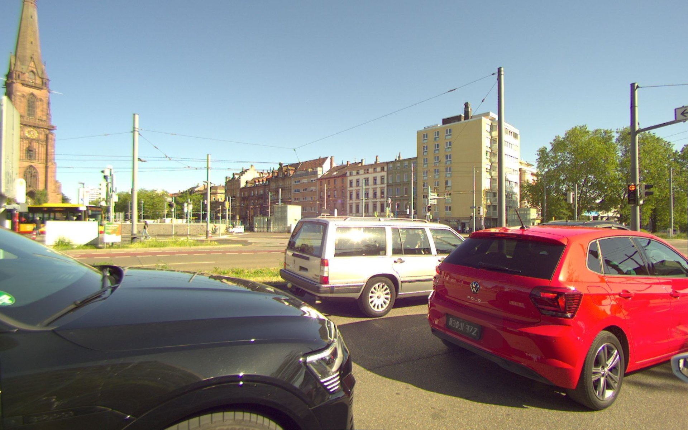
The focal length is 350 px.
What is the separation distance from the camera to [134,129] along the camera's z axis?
65.1 feet

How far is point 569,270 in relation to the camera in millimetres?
2915

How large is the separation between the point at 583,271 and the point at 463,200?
74.4 metres

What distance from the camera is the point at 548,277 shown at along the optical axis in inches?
112

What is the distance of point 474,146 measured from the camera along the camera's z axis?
72340mm

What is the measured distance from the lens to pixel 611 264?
12.2 ft

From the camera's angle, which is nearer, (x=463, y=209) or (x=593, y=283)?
(x=593, y=283)

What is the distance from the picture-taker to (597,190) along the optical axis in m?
63.9

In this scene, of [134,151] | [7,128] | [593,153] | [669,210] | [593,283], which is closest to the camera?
[593,283]

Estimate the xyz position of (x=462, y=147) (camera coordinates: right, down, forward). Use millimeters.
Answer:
(24349, -14265, 74258)

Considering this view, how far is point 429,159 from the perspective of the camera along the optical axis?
262 feet

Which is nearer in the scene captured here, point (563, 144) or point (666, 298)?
point (666, 298)

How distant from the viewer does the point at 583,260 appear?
3072mm

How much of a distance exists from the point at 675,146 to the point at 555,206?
3068 centimetres

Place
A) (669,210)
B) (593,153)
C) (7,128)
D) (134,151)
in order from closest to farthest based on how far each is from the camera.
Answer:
(7,128)
(134,151)
(593,153)
(669,210)

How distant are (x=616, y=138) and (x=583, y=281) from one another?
83.8 metres

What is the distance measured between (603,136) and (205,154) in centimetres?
7333

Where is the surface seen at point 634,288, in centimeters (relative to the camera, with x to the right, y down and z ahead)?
(255, 61, 313)

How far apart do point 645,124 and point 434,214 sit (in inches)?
2550

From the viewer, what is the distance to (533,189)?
71008mm

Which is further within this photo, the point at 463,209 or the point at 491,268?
the point at 463,209

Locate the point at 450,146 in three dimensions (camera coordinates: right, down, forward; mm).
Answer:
(22361, -14805, 76111)

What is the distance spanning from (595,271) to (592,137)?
80.8m
